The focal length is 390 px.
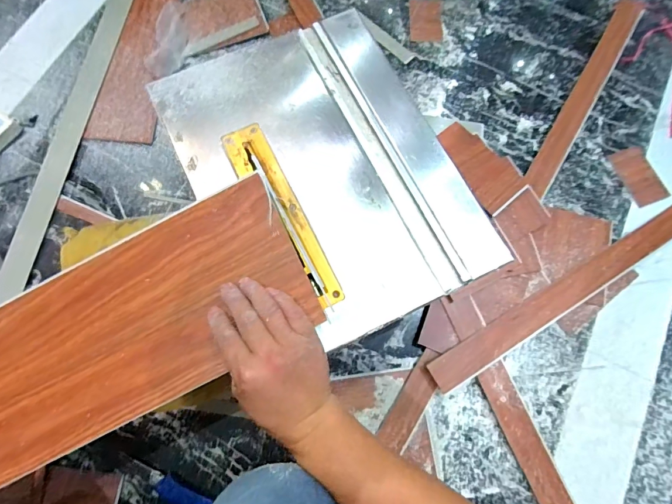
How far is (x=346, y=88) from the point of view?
502mm

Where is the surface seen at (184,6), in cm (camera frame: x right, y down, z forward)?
(-34.5, -56.0, 87.1)

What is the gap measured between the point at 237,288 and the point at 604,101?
908 millimetres

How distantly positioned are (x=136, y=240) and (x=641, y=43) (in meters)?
1.148

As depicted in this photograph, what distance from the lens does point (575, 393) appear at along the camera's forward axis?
683 millimetres

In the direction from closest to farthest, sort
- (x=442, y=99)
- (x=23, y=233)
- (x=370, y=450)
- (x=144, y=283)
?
(x=370, y=450) → (x=144, y=283) → (x=23, y=233) → (x=442, y=99)

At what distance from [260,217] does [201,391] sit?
39.5 cm

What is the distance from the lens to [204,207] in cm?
43.1

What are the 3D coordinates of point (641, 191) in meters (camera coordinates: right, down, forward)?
(0.611, -0.121, 0.798)

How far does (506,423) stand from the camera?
648 mm

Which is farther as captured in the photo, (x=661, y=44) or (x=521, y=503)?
(x=661, y=44)

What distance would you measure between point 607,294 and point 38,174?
110.6cm

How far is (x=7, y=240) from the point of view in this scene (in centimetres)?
71.0

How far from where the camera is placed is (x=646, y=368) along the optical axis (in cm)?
70.9

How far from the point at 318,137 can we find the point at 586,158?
0.642 metres

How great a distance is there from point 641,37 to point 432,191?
85.7 centimetres

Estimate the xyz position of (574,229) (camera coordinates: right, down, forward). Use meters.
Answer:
(0.448, -0.042, 0.744)

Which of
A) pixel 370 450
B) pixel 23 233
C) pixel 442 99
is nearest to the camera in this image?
pixel 370 450

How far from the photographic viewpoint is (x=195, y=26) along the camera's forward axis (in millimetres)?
865

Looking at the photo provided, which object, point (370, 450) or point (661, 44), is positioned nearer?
point (370, 450)

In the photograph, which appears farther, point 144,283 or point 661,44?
point 661,44

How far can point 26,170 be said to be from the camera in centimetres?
74.8

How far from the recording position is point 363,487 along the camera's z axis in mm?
324
